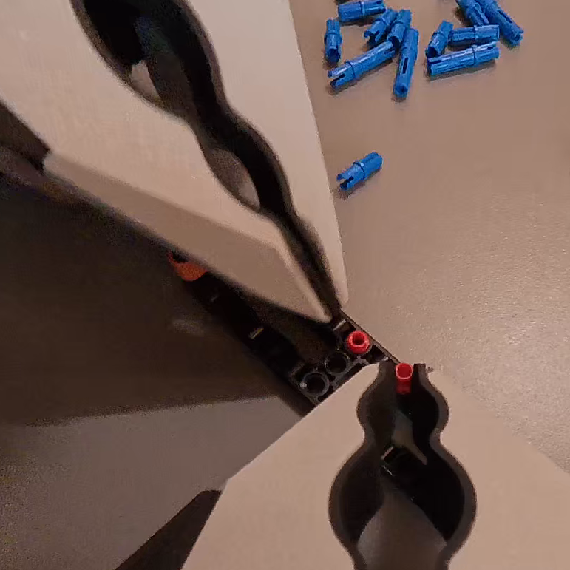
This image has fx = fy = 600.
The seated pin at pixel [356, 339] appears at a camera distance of six inches.
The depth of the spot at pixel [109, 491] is six inches.
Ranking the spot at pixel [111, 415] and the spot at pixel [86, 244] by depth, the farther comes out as the spot at pixel [86, 244].
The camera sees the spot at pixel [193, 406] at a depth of seven inches.
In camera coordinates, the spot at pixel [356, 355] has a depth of six inches.
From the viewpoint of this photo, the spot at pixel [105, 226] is eight inches away.
